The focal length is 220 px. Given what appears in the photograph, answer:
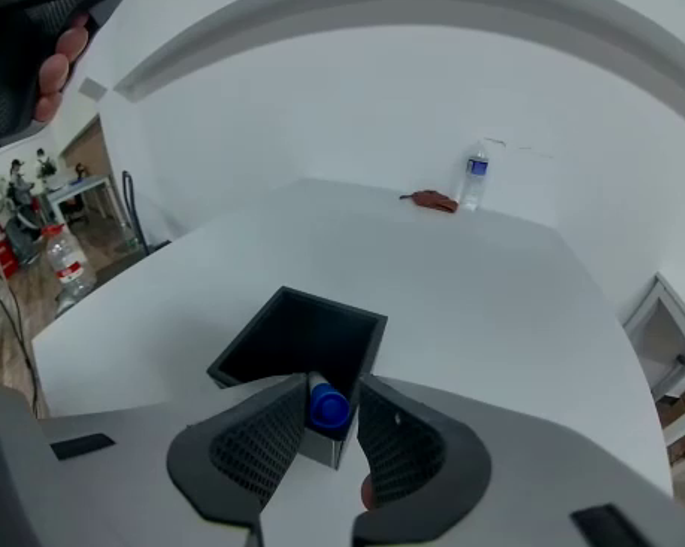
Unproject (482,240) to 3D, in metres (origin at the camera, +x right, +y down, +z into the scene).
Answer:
(0.346, -0.078, 0.509)

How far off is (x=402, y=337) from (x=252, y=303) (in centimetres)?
21.6

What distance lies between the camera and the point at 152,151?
1.10 metres

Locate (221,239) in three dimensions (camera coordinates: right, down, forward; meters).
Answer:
(-0.268, -0.076, 0.454)

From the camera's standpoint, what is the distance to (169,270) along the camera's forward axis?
0.36 metres

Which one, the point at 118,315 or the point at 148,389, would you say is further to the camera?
the point at 118,315

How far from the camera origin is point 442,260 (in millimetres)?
436

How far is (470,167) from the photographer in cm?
59.8

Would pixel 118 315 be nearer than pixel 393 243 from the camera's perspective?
Yes

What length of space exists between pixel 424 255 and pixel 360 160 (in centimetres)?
48.7

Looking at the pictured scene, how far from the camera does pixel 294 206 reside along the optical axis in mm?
611

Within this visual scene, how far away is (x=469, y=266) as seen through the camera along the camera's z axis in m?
0.42

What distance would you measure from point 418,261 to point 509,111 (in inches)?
22.11

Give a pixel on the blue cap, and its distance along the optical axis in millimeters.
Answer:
(327,404), 102 millimeters

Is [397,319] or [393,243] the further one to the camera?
[393,243]

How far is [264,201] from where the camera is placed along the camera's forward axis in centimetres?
63.8

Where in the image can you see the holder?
(296, 334)

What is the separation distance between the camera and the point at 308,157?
806mm

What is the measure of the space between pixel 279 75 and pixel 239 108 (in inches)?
9.68
